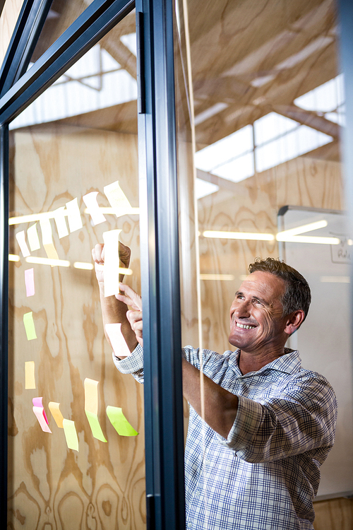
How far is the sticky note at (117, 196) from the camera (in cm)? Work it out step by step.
Opposite edges: (109, 184), (125, 214)
Physical size ≈ 8.5 cm
Size in pixels = √((125 - 109)² + (214 - 184)²) = 34 px
Focal length ≈ 460 px
Depth = focal length × physical size / size in pixels = 460 × 8.5 / 34 = 115.0 cm
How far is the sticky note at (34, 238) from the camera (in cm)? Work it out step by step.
Opposite edges: (31, 225), (35, 250)
Physical size ≈ 8.7 cm
Size in pixels = √((35 - 31)² + (250 - 225)²) = 25 px
Depth = focal length × physical size / size in pixels = 460 × 8.7 / 25 = 160.1 cm
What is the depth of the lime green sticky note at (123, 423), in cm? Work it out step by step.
Opposite edges: (109, 405), (129, 436)
Physical size ≈ 9.2 cm
Size in pixels = √((129 - 109)² + (436 - 405)²) = 37 px
Depth = focal length × physical size / size in pixels = 460 × 9.2 / 37 = 114.4 cm
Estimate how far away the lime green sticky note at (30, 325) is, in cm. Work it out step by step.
Opposite edges: (26, 312), (32, 339)
Physical size ≈ 9.5 cm
Size in pixels = √((32 - 26)² + (339 - 312)²) = 28 px
Depth = focal length × physical size / size in pixels = 460 × 9.5 / 28 = 156.1 cm
